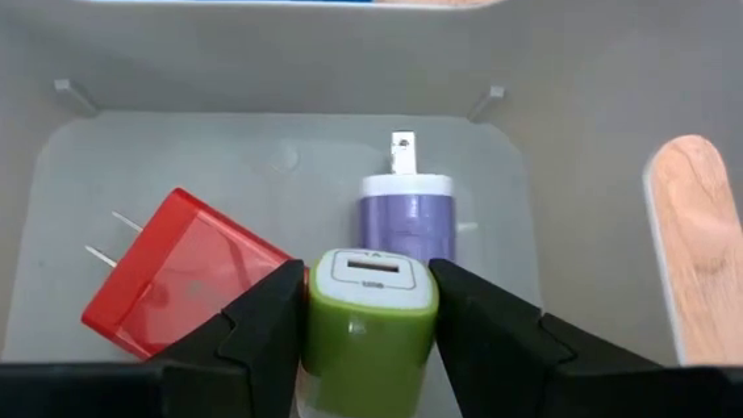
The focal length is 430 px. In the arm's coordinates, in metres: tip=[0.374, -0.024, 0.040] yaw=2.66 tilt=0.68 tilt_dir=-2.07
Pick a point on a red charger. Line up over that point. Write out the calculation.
Red charger: at (175, 295)
Spot straight below the gripper: (365, 275)
Error right in the picture ≈ -0.050 m
Error up in the picture ≈ -0.004 m
Picture right, in the arm's axes = (cos(yaw), sin(yaw)) = (cos(2.66), sin(2.66)) = (-0.886, 0.463)
Picture up, in the arm's axes = (-sin(yaw), cos(yaw)) = (-0.463, -0.886)
Move = error right × picture right + error up × picture up = -0.050 × (-0.886, 0.463) + (-0.004) × (-0.463, -0.886) = (0.046, -0.020) m
New position = tip + move = (0.374, -0.024) + (0.046, -0.020) = (0.420, -0.044) m
Length of the move = √(0.046² + (-0.020)²) = 0.050 m
Lined up already (within 0.02 m)? 0.050 ≥ 0.02, so no
